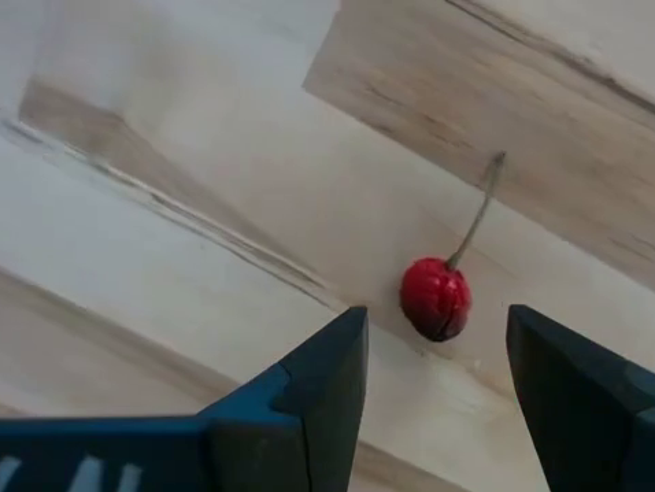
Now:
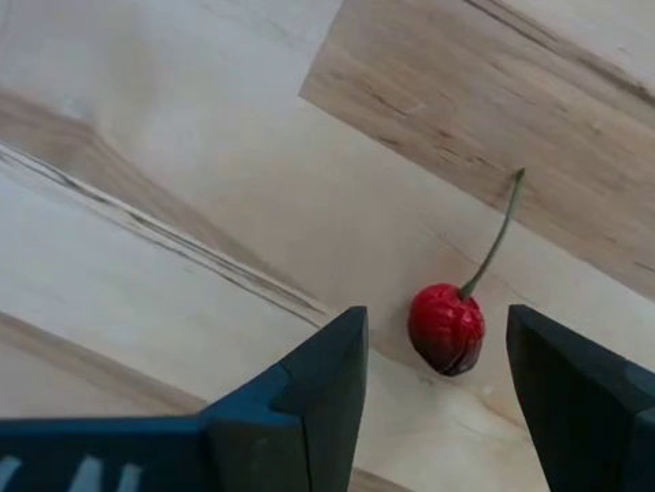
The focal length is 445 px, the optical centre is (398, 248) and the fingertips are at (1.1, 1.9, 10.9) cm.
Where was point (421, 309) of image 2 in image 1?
[411, 279]
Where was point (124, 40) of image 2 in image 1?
[149, 40]
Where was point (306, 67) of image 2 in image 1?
[309, 62]
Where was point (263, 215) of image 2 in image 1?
[270, 196]
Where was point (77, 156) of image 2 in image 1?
[108, 144]
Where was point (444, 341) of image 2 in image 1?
[432, 307]
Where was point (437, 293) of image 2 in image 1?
[426, 265]
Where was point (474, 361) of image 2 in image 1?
[461, 327]
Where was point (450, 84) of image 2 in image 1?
[436, 75]
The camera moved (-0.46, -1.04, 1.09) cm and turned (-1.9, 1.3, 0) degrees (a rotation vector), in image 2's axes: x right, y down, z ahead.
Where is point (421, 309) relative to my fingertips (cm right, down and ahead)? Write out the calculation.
Same point in image 1: (411, 279)
Lens distortion: small
Corrected for the turn = (411, 279) rotated by (1.9, -1.3, 0) degrees = (401, 264)
Shift in y = 264 - 309 = -45 px
Pixels from centre = 264 - 248 = 16 px
Depth = (focal length * move down - pixels from centre * move ahead) / shift = (445 * (-1.04) - 16 * 1.09) / (-45) = (-462.8 - 17.44) / (-45) = -480.24 / (-45) = 10.7 cm
Right of the camera = (x - centre x) * depth / focal length = (421 - 398) * 10.7 / 445 = 0.6 cm
Down from the camera = (y - centre y) * depth / focal length = (309 - 248) * 10.7 / 445 = 1.5 cm
Offset = (right, down, depth) - fingertips = (0.6, 1.5, 10.7) - (1.1, 1.9, 10.9) = (-0.5, -0.4, -0.2) cm
Between the fingers? yes
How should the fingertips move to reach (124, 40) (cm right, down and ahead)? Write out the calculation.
Same point in image 1: (149, 40)
Lens distortion: small
Corrected for the turn = (149, 40) rotated by (1.9, -1.3, 0) degrees = (131, 19)
Shift in y = 19 - 40 = -21 px
Pixels from centre = 19 - 248 = -229 px
Depth = (focal length * move down - pixels from centre * move ahead) / shift = (445 * (-1.04) - (-229) * 1.09) / (-21) = (-462.8 - (-249.61)) / (-21) = -213.19 / (-21) = 10.2 cm
Right of the camera = (x - centre x) * depth / focal length = (124 - 398) * 10.2 / 445 = -6.3 cm
Down from the camera = (y - centre y) * depth / focal length = (40 - 248) * 10.2 / 445 = -4.8 cm
Offset = (right, down, depth) - fingertips = (-6.3, -4.8, 10.2) - (1.1, 1.9, 10.9) = (-7.4, -6.7, -0.7) cm
Between the fingers? no
